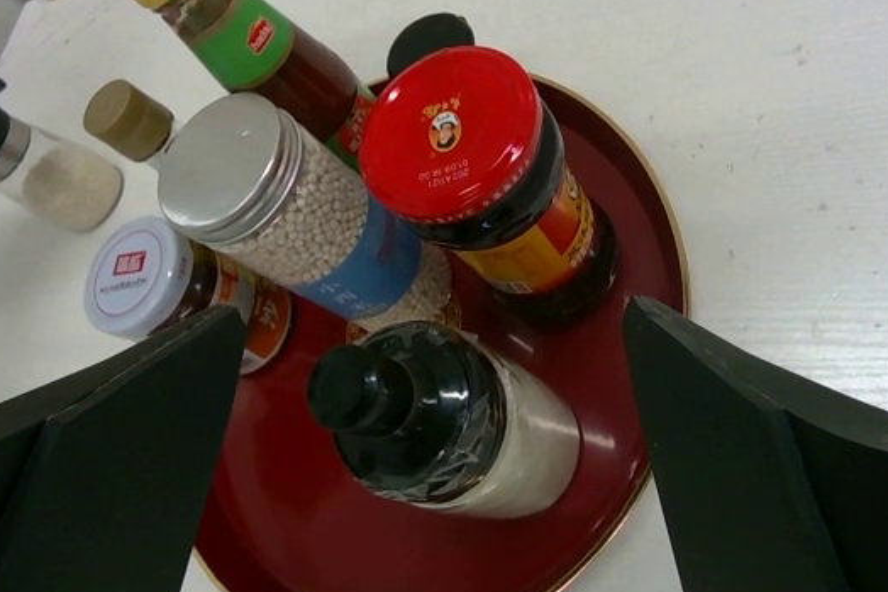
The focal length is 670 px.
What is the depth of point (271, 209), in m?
0.237
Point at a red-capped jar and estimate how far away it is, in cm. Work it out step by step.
Location: (463, 143)
Opposite edges: (448, 249), (554, 120)
Size in the image = sqrt((554 - 448)^2 + (249 - 120)^2) = 167 px
True size: about 5.7 cm
Depth = focal length * true size / size in the image = 670 * 5.7 / 167 = 22.9 cm
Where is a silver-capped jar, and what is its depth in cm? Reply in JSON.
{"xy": [249, 185], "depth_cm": 23.1}
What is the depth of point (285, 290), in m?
0.388
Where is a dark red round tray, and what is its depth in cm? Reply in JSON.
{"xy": [309, 553], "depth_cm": 32.9}
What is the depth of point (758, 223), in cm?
30.4
